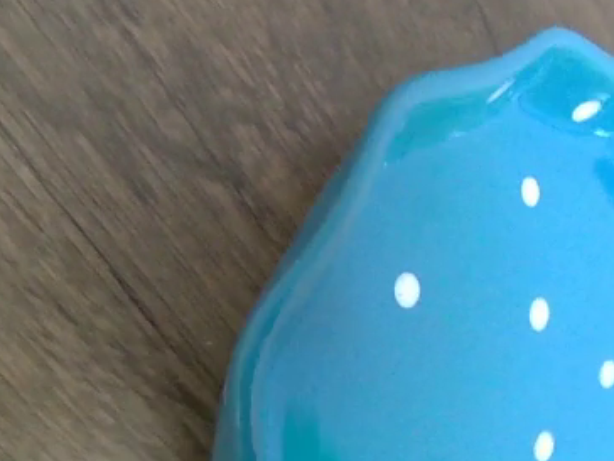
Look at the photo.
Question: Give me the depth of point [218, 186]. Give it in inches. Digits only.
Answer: 5.7

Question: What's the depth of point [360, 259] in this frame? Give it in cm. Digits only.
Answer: 14.3

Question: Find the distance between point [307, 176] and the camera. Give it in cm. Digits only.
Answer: 15.5

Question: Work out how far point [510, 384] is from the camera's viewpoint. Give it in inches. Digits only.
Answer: 6.4

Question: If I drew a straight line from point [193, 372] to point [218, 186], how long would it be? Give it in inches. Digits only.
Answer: 1.6

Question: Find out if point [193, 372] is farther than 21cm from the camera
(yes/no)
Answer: No.

